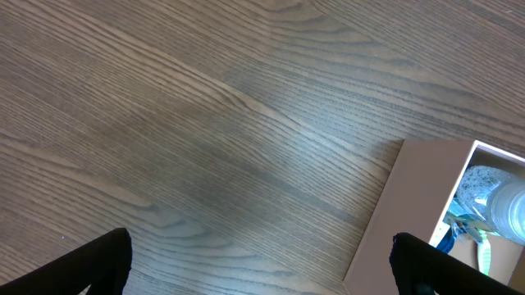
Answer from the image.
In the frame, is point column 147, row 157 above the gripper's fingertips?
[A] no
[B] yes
B

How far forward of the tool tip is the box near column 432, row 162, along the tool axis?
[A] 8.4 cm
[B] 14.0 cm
B

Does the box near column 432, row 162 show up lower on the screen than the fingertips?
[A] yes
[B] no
B

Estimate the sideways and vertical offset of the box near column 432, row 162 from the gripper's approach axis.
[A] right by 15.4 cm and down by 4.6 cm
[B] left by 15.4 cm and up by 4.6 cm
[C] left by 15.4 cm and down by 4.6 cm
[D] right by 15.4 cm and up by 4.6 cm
A

